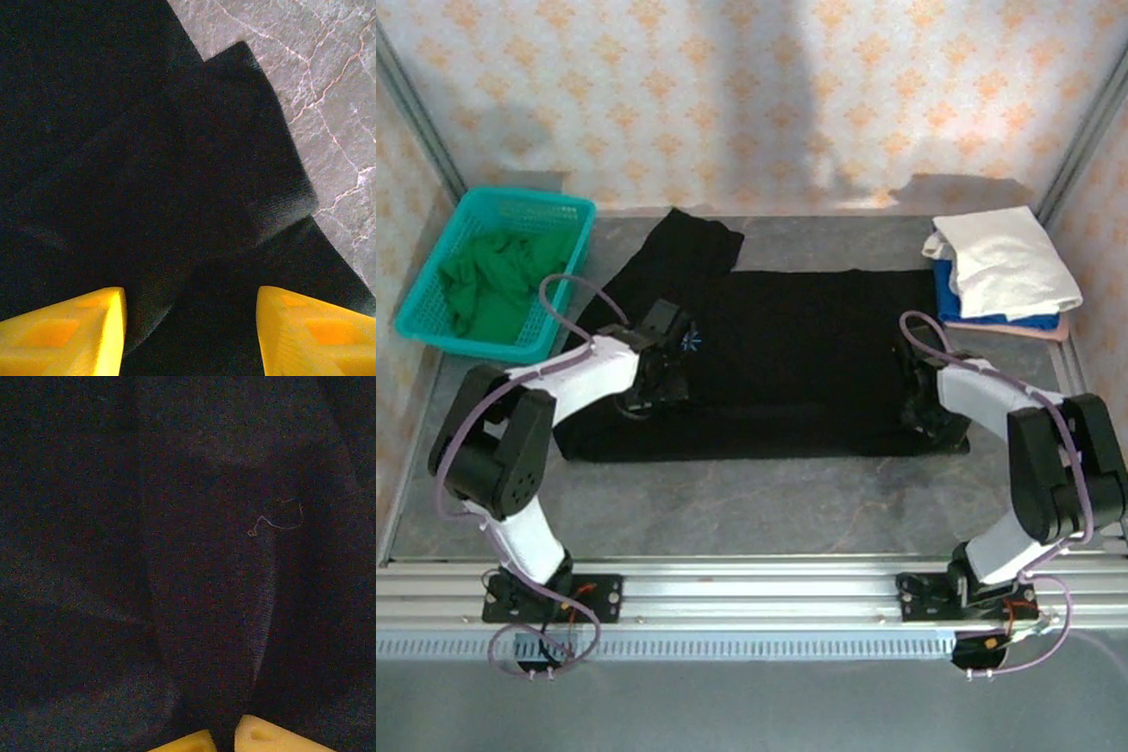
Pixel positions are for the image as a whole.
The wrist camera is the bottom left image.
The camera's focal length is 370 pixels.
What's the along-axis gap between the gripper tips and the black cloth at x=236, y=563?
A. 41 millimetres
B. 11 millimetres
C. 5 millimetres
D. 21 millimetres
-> D
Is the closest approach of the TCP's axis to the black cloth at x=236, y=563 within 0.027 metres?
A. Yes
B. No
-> B
